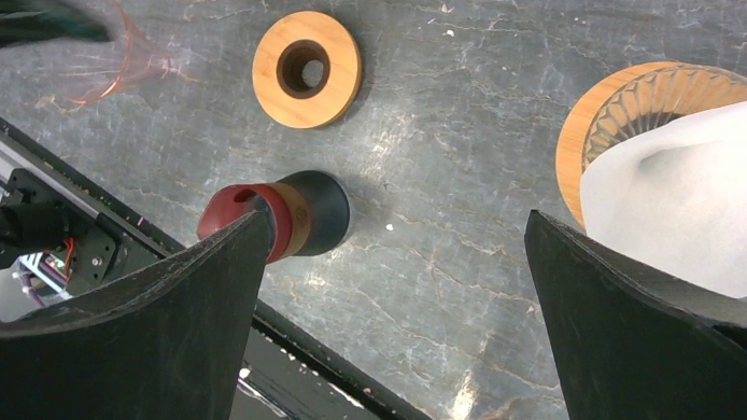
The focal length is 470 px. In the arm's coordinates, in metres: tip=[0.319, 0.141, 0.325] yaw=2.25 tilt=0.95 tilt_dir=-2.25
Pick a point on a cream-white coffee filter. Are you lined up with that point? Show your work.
Cream-white coffee filter: pixel (733, 183)
Going straight down, the gripper lands at: (488, 195)
Offset right in the image: about 0.120 m
Offset up in the image: about 0.011 m
Image right, in the arm's axes = (cos(yaw), sin(yaw)) = (cos(2.25), sin(2.25)) = (-0.628, 0.778)
Image up, in the arm's axes = (-sin(yaw), cos(yaw)) = (-0.778, -0.628)
Move = offset right * image right + offset up * image up = 0.120 * (-0.628, 0.778) + 0.011 * (-0.778, -0.628) = (-0.084, 0.086) m
Goal = tip + move = (0.319, 0.141) + (-0.084, 0.086) = (0.235, 0.227) m
Distance to move = sqrt((-0.084)^2 + 0.086^2) = 0.120 m
Lined up (within 0.02 m)? 0.120 >= 0.02, so no
